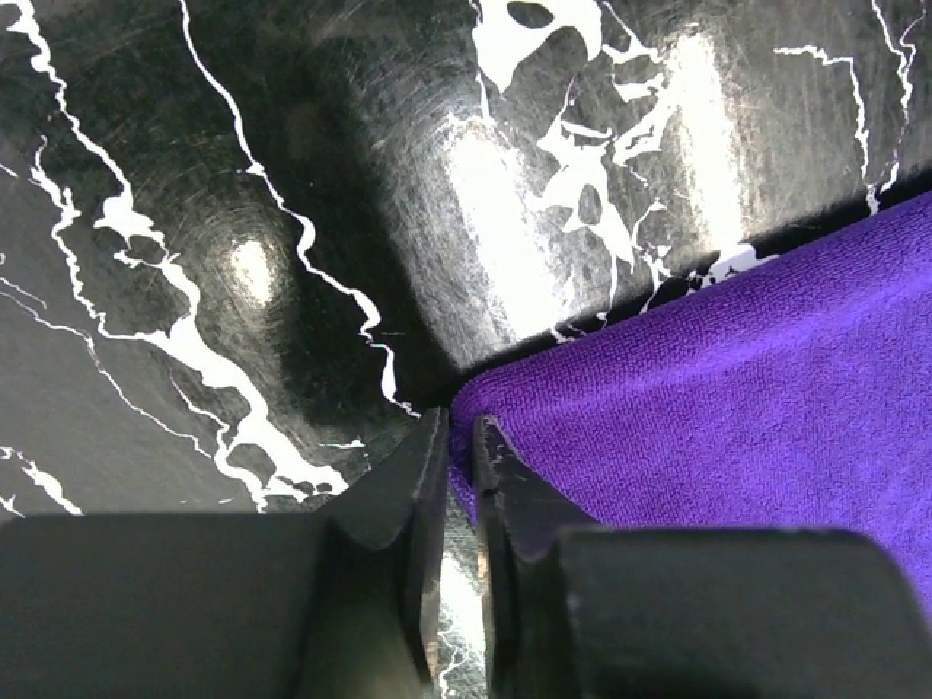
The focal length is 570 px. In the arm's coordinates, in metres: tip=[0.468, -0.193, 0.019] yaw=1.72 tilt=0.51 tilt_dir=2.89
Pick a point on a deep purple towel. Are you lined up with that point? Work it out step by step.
Deep purple towel: pixel (762, 401)
Spot straight below the gripper: (460, 428)
Gap right in the image ≈ 0.091 m
Gap up in the image ≈ -0.002 m
Image right, in the arm's axes = (cos(yaw), sin(yaw)) = (cos(1.72), sin(1.72)) = (-0.149, 0.989)
Image up, in the arm's axes = (-sin(yaw), cos(yaw)) = (-0.989, -0.149)
Move = gap right * image right + gap up * image up = 0.091 * (-0.149, 0.989) + (-0.002) * (-0.989, -0.149) = (-0.012, 0.090) m
Target = tip + move = (0.468, -0.193) + (-0.012, 0.090) = (0.456, -0.103) m
Length of the move = sqrt((-0.012)^2 + 0.090^2) = 0.091 m
Lined up (within 0.02 m)? 0.091 >= 0.02, so no
